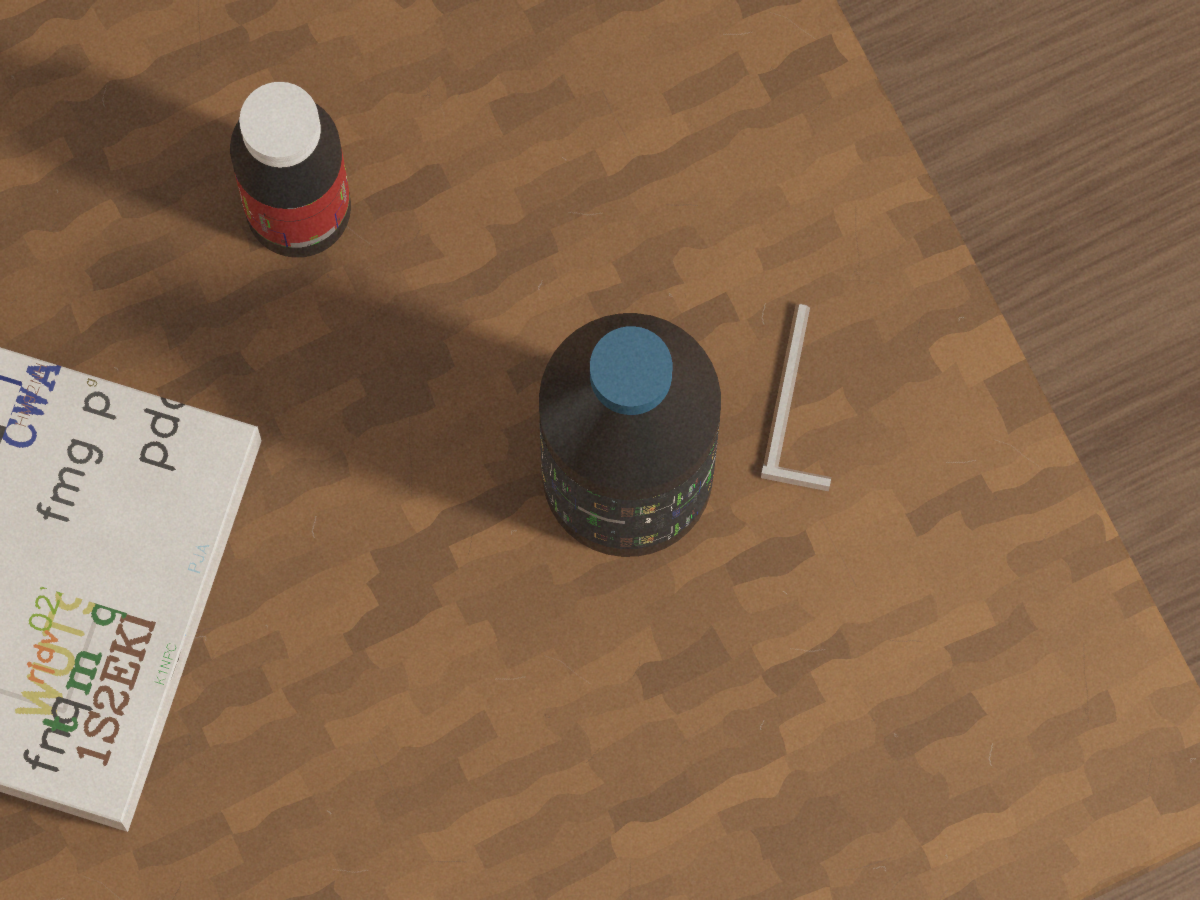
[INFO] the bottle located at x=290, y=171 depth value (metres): 1.8
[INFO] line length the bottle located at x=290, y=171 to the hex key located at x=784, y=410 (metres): 0.2
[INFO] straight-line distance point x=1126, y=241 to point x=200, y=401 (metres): 1.1
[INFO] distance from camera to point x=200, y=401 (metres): 1.8
